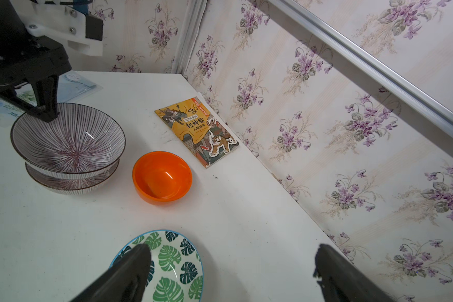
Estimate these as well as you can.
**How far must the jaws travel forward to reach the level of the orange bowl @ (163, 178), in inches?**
about 10.2 in

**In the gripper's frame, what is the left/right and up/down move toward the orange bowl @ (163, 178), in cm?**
left 15.0 cm / down 12.8 cm

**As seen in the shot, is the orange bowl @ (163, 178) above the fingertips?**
yes

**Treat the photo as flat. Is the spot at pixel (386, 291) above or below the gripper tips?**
below

